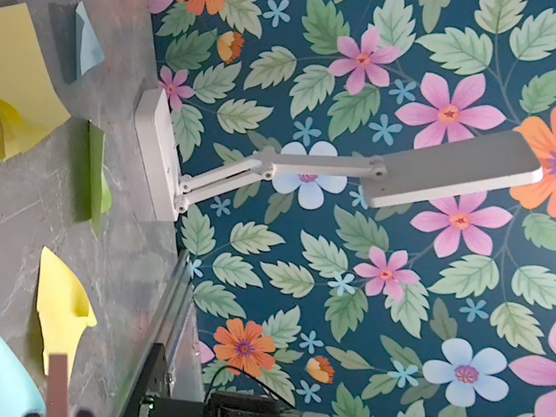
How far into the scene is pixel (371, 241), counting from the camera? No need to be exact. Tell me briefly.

About 80 cm.

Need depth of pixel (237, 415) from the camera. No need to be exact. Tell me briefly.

48 cm.

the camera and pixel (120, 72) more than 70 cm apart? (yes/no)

no

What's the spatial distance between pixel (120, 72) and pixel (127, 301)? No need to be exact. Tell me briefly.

My estimate is 21 cm.

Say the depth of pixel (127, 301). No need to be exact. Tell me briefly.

49 cm, roughly.

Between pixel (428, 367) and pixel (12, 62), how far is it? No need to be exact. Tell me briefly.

Estimated: 72 cm.

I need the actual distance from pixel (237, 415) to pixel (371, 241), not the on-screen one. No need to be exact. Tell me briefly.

38 cm or so.

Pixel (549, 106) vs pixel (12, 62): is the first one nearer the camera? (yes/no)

no

